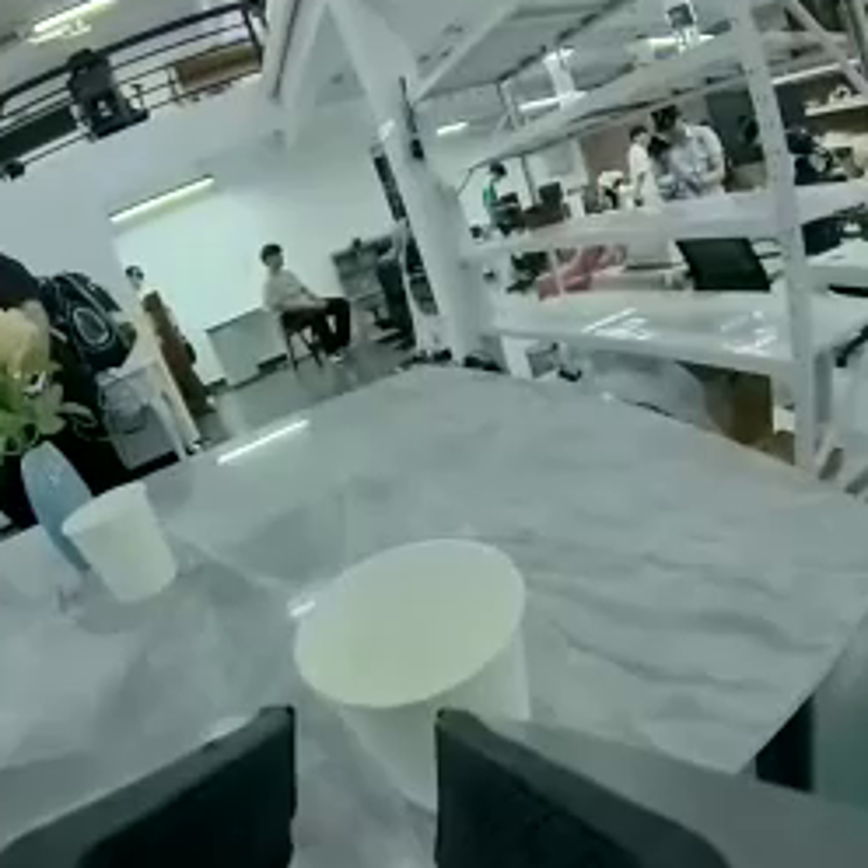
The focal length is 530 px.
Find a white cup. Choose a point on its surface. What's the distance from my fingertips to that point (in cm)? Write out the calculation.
Where the fingertips would meet: pixel (325, 709), depth: about 10.7 cm
White cup: pixel (418, 638), depth: about 14.6 cm
Forward = object depth - fingertip depth = 14.6 - 10.7 = 3.9 cm
Right of the fingertips: about 2.4 cm
Down from the fingertips: about -0.2 cm
Distance = sqrt(forward^2 + right^2 + down^2) = sqrt(3.9^2 + 2.4^2 + (-0.2)^2) = 4.6 cm
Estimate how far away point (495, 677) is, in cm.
13.3
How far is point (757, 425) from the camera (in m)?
1.536
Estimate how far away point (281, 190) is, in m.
5.046
